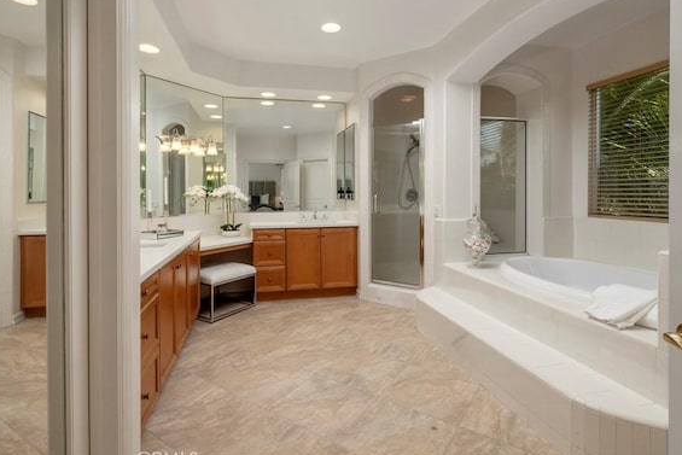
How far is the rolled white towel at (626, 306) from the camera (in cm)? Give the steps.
Opposite edges: (592, 293), (654, 305)
Real span ≈ 31.3 cm
Apparent span = √((654 − 592)² + (305 − 293)²) = 63 px
Focal length ≈ 380 px
Distance = focal length × real span ÷ apparent span = 380 × 31.3 ÷ 63 = 188.8 cm
